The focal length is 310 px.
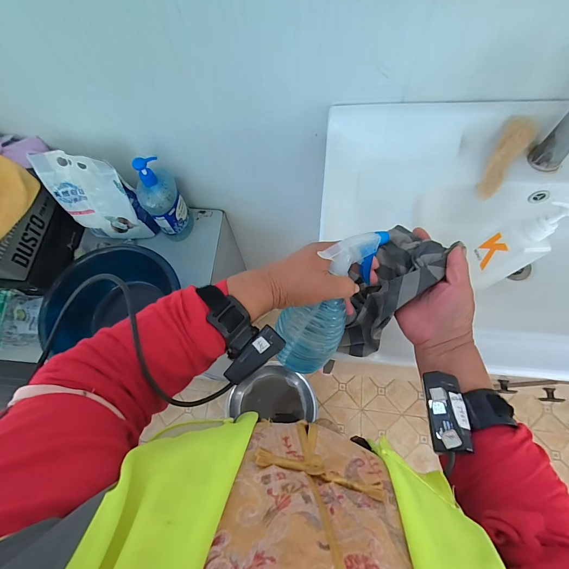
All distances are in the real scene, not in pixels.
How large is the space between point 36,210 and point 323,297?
0.860 m

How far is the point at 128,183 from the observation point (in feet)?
2.678

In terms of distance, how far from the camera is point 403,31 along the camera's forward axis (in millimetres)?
490

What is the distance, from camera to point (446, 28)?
47.8 centimetres

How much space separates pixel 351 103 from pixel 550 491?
611 millimetres

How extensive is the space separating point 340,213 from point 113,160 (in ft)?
1.981

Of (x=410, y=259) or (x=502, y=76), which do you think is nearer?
(x=410, y=259)

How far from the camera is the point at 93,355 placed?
0.874 feet

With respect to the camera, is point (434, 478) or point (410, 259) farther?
point (410, 259)

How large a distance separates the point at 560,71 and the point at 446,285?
1.458 ft

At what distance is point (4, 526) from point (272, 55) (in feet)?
2.112

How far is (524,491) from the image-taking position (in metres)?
0.259

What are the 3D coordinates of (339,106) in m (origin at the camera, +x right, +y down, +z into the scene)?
(0.103, -0.336, 0.587)

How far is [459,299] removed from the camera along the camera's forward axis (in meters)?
0.341

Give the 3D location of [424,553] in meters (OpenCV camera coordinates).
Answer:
(0.074, 0.143, 0.165)

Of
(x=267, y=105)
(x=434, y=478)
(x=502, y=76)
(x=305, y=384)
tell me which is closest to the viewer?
(x=434, y=478)

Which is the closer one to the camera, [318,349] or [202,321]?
[202,321]

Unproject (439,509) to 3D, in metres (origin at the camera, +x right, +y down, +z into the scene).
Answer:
(0.103, 0.150, 0.207)

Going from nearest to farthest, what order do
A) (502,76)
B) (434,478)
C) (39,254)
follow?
(434,478), (502,76), (39,254)

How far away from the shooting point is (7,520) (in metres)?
0.139

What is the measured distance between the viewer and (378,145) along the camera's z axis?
60.2cm

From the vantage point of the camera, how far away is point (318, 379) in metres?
1.250

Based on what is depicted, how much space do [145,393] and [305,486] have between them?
0.555ft
